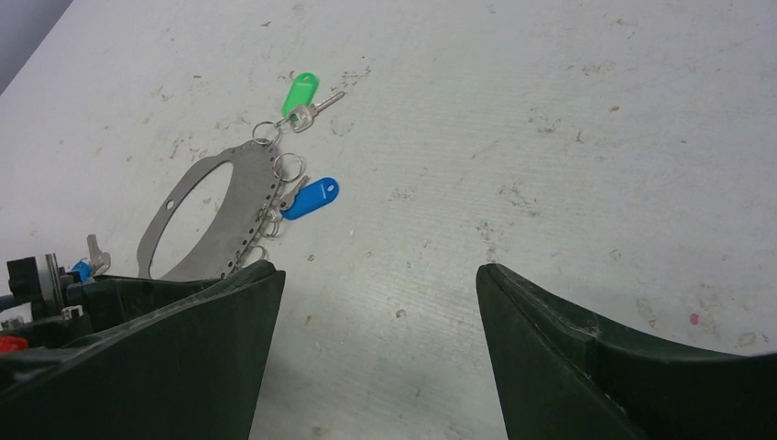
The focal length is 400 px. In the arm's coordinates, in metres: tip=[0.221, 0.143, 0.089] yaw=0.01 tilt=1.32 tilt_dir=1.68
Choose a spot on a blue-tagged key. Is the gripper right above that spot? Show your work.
Blue-tagged key: pixel (316, 194)
Spot straight below the gripper: (437, 315)
Offset right in the picture ≈ -0.086 m
Offset up in the picture ≈ 0.095 m
Picture right, in the arm's axes = (cos(yaw), sin(yaw)) = (cos(0.01), sin(0.01)) = (1.000, 0.010)
Picture up, in the arm's axes = (-sin(yaw), cos(yaw)) = (-0.010, 1.000)
Move = offset right * picture right + offset up * picture up = -0.086 * (1.000, 0.010) + 0.095 * (-0.010, 1.000) = (-0.087, 0.094) m
Goal = tip + move = (0.221, 0.143) + (-0.087, 0.094) = (0.134, 0.237) m
Distance to move = sqrt((-0.087)^2 + 0.094^2) = 0.128 m
Lined up (within 0.02 m)? 0.128 >= 0.02, so no
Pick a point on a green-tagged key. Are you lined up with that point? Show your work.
Green-tagged key: pixel (303, 89)
Spot straight below the gripper: (437, 315)
Offset right in the picture ≈ -0.106 m
Offset up in the picture ≈ 0.201 m
Picture right, in the arm's axes = (cos(yaw), sin(yaw)) = (cos(0.01), sin(0.01)) = (1.000, 0.010)
Picture up, in the arm's axes = (-sin(yaw), cos(yaw)) = (-0.010, 1.000)
Move = offset right * picture right + offset up * picture up = -0.106 * (1.000, 0.010) + 0.201 * (-0.010, 1.000) = (-0.108, 0.200) m
Goal = tip + move = (0.221, 0.143) + (-0.108, 0.200) = (0.113, 0.343) m
Distance to move = sqrt((-0.108)^2 + 0.200^2) = 0.227 m
Lined up (within 0.02 m)? 0.227 >= 0.02, so no
